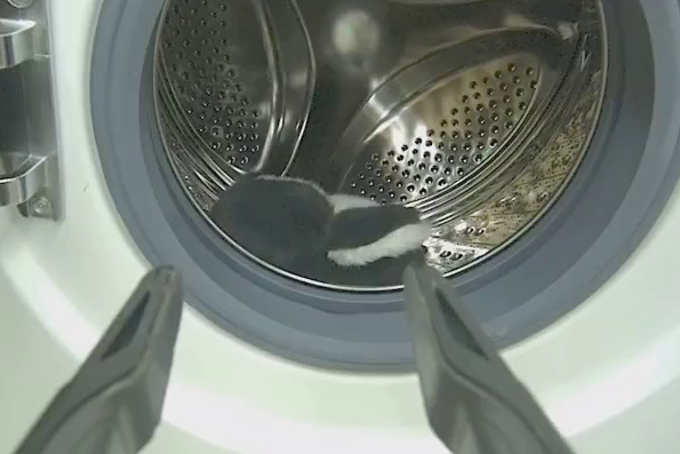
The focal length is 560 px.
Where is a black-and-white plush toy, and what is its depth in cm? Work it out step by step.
Position in the image: (346, 239)
Edges: (215, 205), (418, 258)
Apparent size = sqrt((418 - 215)^2 + (258 - 205)^2) = 210 px
Real size ≈ 18.0 cm
Distance from the camera = focal length * real size / apparent size = 560 * 18.0 / 210 = 48.0 cm
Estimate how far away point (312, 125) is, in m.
0.724
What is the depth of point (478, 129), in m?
0.723
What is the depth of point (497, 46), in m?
0.672
